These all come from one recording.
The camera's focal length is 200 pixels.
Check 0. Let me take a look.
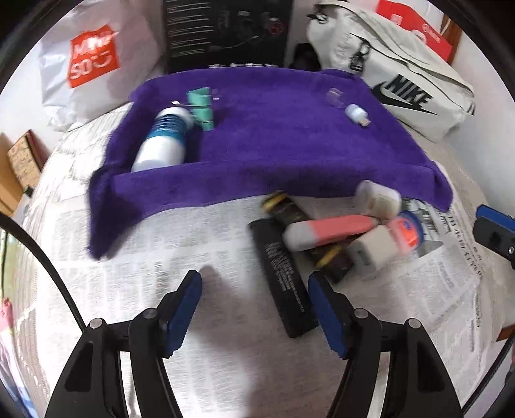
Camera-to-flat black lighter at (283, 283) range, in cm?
About 10.8 cm.
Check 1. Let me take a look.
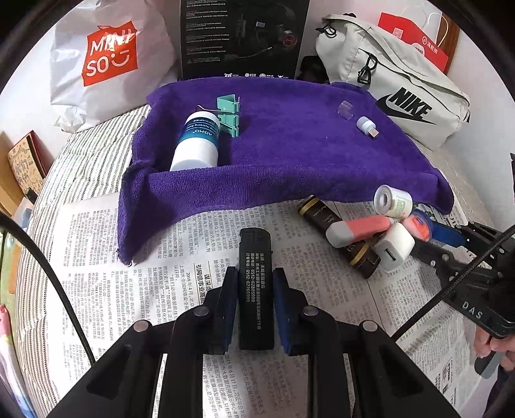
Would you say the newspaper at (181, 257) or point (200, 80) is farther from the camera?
Point (200, 80).
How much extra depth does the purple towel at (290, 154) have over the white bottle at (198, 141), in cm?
About 5.1 cm.
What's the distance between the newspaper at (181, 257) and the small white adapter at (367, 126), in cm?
About 28.1 cm.
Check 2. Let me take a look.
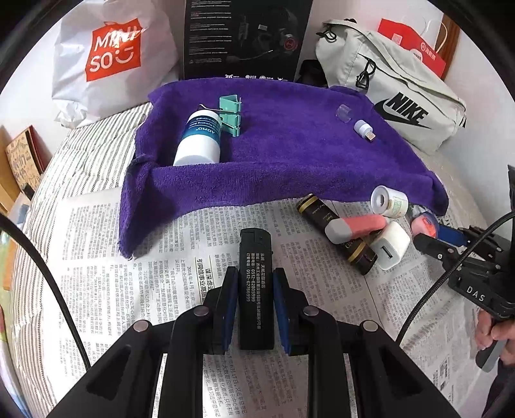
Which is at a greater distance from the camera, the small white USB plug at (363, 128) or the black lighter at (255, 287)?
The small white USB plug.
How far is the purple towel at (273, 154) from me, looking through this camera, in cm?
About 19.0 cm.
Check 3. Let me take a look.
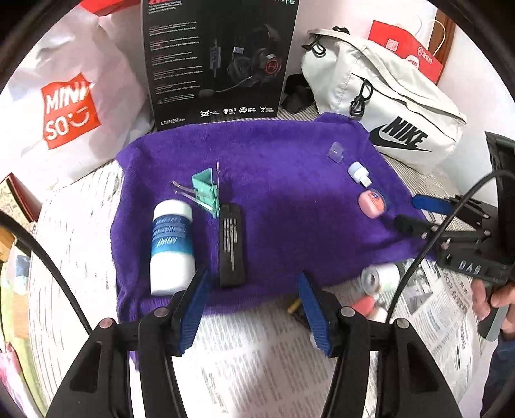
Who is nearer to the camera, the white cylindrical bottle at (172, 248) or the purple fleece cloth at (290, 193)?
The white cylindrical bottle.
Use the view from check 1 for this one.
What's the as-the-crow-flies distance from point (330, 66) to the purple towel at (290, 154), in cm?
About 29.1 cm.
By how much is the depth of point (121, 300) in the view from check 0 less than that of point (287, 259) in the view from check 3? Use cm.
6.8 cm.
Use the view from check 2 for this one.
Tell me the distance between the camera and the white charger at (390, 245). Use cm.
About 12.5 cm.
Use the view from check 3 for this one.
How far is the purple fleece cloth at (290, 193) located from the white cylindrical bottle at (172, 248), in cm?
About 14.0 cm.
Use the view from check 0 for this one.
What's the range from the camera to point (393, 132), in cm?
About 19.5 cm.
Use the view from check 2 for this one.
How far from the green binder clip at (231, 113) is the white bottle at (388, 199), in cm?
About 17.5 cm.
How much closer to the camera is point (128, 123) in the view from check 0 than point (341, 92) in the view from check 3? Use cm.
8.8 cm.
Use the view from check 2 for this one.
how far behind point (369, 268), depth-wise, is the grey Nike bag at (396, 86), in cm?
About 9.3 cm.
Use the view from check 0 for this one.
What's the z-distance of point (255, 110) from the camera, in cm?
About 21.0 cm.
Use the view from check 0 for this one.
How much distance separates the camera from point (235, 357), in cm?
About 10.0 cm.
